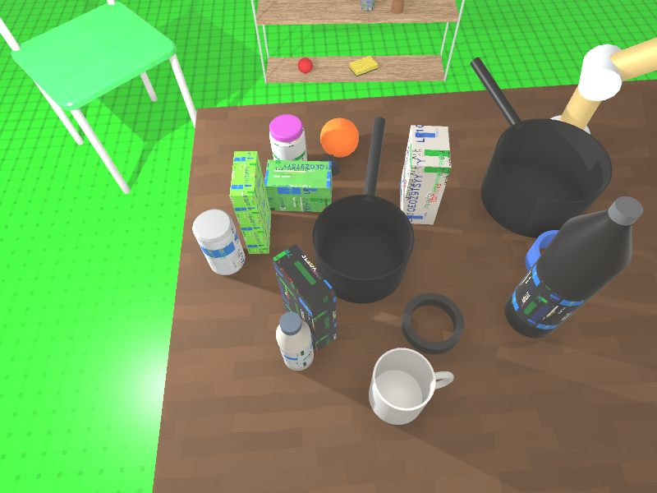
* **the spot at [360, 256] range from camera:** 84.2 centimeters
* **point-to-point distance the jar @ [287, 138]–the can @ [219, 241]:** 24.6 centimeters
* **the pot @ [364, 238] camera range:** 86.3 centimeters
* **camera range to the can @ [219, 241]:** 73.6 centimeters
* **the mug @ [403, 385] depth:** 71.9 centimeters
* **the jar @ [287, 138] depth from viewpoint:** 84.8 centimeters
